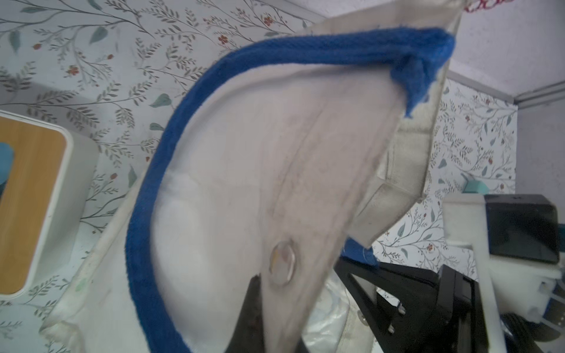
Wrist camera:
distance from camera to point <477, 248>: 4.5 inches
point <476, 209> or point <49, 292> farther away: point <49, 292>
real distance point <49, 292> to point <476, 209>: 18.0 inches
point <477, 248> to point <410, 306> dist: 2.8 inches
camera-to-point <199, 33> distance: 12.6 inches
